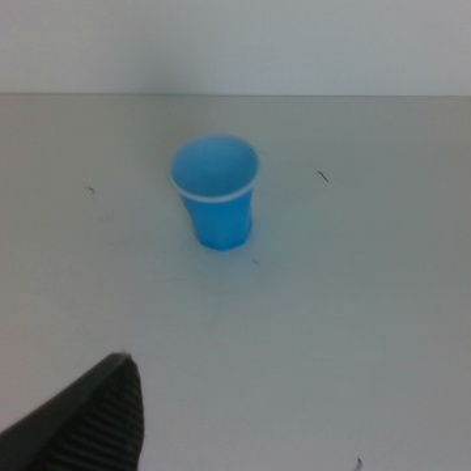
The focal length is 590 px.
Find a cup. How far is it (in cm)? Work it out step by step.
Position in the image: (215, 165)
Edges: (205, 245), (218, 135)
Apparent span = √((218 − 205)² + (245 − 135)²) = 111 px
Real span ≈ 9.0 cm
Depth = focal length × real span ÷ apparent span = 590 × 9.0 ÷ 111 = 47.8 cm
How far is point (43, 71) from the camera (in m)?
0.61
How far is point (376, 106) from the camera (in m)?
0.61
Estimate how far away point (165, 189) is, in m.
0.54
